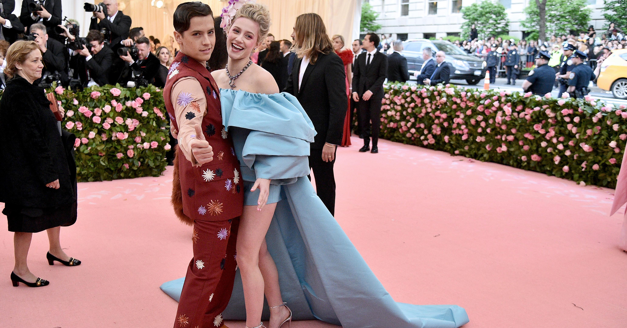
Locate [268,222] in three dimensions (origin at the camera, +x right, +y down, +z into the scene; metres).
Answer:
(-0.19, 0.25, 2.13)

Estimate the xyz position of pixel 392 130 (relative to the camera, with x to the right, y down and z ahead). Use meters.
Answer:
(1.39, -0.59, 8.64)

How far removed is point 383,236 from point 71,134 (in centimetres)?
236

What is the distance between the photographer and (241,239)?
2.12 metres

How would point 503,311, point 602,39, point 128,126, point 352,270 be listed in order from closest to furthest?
1. point 352,270
2. point 503,311
3. point 128,126
4. point 602,39

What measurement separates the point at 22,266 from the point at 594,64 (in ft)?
47.0

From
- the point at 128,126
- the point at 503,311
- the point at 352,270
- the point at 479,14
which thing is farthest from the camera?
the point at 479,14

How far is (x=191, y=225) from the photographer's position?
3.46 metres

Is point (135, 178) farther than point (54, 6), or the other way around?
point (54, 6)

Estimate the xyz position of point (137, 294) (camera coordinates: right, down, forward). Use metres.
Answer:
(-1.01, 0.74, 2.80)

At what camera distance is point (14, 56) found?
2711 mm

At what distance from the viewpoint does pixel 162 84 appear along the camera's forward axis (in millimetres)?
6070

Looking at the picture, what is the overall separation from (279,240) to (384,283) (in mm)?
977

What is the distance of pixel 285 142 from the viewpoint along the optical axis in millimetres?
1991

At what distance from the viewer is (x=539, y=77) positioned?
23.2ft

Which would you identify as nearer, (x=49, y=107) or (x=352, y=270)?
(x=352, y=270)

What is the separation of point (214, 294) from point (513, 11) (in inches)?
1100

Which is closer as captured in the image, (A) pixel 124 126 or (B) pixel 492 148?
(A) pixel 124 126

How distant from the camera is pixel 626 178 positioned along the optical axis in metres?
3.72

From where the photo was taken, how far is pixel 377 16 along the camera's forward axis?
1299 inches

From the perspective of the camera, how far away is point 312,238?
2217 millimetres

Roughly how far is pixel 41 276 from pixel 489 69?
1730 centimetres

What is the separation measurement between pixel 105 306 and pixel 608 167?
17.3ft
